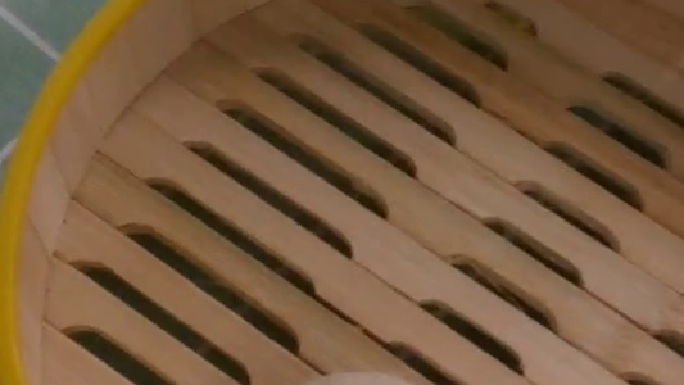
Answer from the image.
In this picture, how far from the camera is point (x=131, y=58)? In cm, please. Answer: That's 29.0 centimeters.
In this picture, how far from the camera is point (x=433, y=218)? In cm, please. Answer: That's 29.5 centimeters.
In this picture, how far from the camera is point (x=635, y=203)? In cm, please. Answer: That's 30.4 centimeters.
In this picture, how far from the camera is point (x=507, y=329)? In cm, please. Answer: That's 28.3 centimeters.
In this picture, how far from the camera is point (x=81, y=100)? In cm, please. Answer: That's 27.5 centimeters.
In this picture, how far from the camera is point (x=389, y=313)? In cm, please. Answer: That's 28.3 centimeters.
